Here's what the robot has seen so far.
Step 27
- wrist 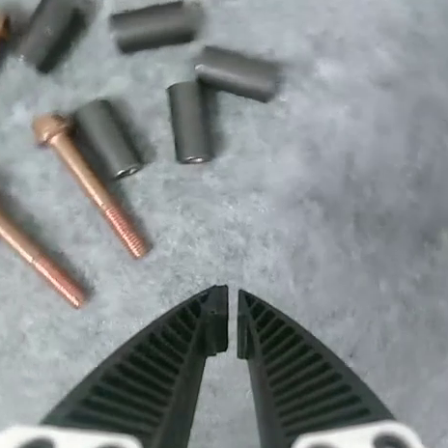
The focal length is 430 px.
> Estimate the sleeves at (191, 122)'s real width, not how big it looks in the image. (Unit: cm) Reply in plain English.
roughly 1.5 centimetres
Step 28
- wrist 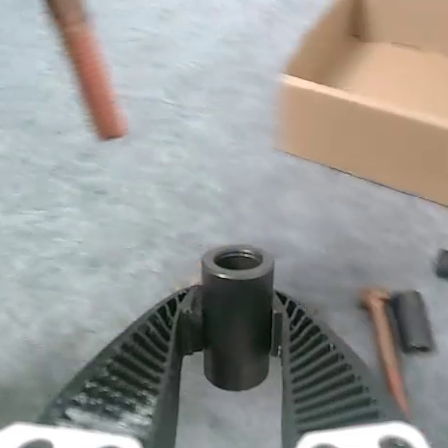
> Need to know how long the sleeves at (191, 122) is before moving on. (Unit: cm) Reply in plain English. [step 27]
Approximately 3.6 centimetres.
